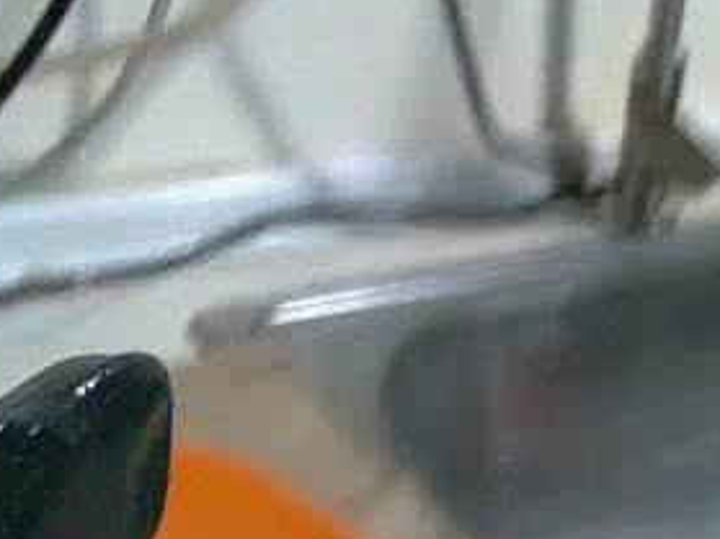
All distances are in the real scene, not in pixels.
How far does the spot at x=419, y=357 sit from the spot at x=184, y=145? No need to be exact.
=> 150 mm
How far does the spot at x=277, y=246 sit from the spot at x=218, y=19? No need to be exact.
=> 106 mm
How far does the spot at x=470, y=318 sit from the spot at x=210, y=272? No need to be exact.
=> 118 mm
Distance of the spot at x=470, y=318 from the lens? No need to be exact.
=> 451 mm
Tell me how far into the scene the spot at x=184, y=145 sits, measured from the camera. No need to be exact.
=> 485 mm
If I'm looking through this camera, how far away is the spot at x=210, y=272? No need to be exact.
=> 472 mm
distance from camera to the spot at x=489, y=37? No need to be exact.
=> 539 mm
